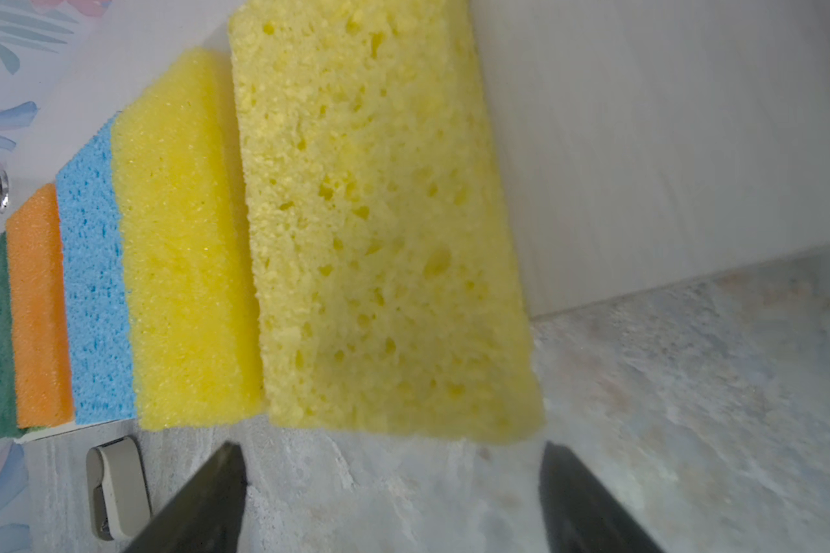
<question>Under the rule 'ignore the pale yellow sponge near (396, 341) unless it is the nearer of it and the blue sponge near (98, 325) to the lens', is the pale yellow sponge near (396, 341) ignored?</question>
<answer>No.</answer>
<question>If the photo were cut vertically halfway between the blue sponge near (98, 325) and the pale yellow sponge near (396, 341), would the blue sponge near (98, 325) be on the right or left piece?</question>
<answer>Left.</answer>
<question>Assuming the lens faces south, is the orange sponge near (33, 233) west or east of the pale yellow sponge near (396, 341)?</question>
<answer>East.</answer>
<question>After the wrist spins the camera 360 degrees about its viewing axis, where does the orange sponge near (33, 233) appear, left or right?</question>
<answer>Left.</answer>
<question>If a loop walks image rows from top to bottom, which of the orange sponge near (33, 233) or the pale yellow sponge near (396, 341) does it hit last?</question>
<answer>The pale yellow sponge.</answer>
